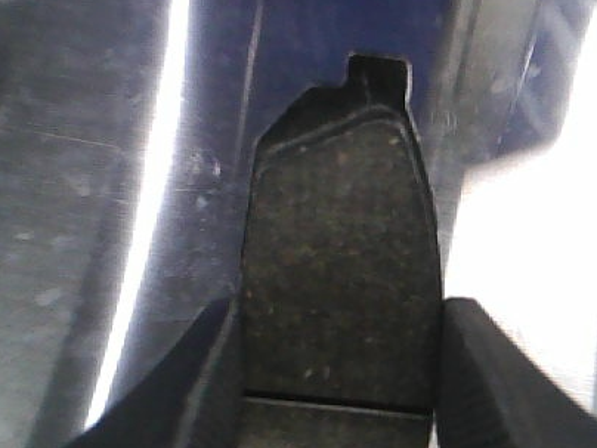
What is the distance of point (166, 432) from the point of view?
8.2 cm

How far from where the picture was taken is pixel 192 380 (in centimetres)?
9.4

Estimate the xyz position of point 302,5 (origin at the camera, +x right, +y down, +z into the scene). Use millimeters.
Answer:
(1, -96, 315)

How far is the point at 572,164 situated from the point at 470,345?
21.0 centimetres

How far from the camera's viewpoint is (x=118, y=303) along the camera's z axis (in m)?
0.29

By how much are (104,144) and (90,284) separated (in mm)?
58

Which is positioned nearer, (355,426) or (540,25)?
(355,426)

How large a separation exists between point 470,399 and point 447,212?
0.645ft

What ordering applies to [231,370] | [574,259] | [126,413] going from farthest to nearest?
1. [574,259]
2. [231,370]
3. [126,413]

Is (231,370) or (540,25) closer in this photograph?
(231,370)

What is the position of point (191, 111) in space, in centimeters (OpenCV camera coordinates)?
(-4.5, -4.7, 30.5)

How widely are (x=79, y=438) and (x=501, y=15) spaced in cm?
27.5

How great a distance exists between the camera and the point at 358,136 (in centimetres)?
11.5

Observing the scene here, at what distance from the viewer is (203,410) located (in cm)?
8.9

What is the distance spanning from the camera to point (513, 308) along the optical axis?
0.28 m

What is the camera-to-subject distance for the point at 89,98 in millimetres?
310

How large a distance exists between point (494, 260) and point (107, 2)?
0.20 metres

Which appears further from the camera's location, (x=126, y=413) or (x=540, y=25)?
(x=540, y=25)

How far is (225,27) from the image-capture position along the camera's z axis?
0.32m

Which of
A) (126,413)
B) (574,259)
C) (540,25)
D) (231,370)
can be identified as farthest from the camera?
(540,25)

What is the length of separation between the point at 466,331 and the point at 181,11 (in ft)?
0.82

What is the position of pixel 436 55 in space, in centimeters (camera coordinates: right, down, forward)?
(5.9, -7.2, 30.5)

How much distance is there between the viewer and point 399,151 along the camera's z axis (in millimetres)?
116
